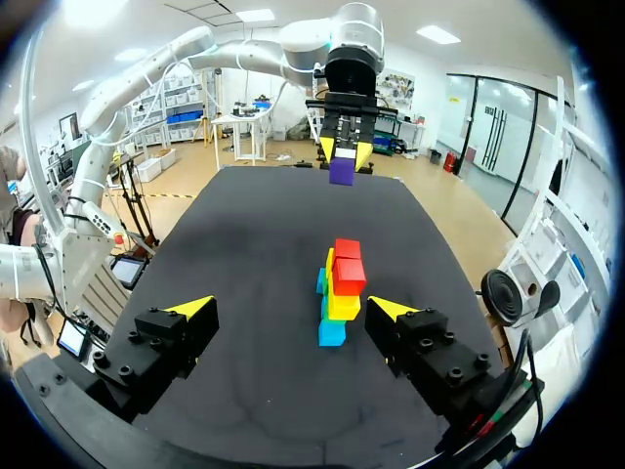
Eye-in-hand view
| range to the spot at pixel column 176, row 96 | 318.9 cm |
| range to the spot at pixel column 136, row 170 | 216.3 cm |
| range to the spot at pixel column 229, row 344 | 23.9 cm |
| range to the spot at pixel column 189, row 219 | 45.4 cm |
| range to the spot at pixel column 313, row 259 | 38.2 cm |
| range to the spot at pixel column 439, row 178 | 304.4 cm |
